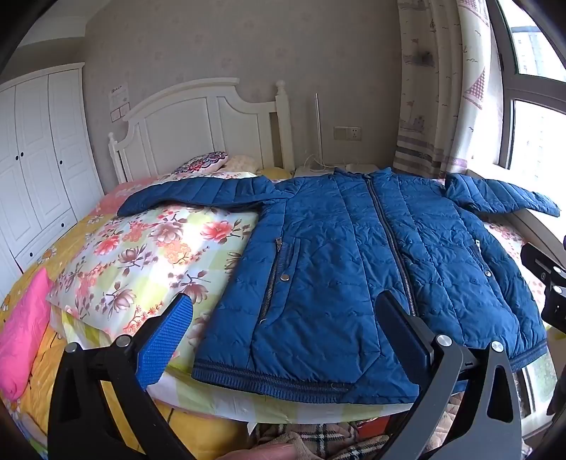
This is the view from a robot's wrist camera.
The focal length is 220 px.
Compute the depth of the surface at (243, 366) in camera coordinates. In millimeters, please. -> 190 mm
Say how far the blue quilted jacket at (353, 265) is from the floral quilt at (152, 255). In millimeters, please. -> 356 mm
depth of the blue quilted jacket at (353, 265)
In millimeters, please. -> 307 mm
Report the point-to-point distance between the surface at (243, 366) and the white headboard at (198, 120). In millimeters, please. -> 1482 mm
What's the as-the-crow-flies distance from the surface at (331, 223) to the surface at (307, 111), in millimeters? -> 1050 mm
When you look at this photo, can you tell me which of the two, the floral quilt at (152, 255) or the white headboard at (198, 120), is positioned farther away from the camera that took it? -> the white headboard
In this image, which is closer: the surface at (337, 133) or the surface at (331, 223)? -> the surface at (331, 223)
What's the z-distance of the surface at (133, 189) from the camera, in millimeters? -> 1258 mm
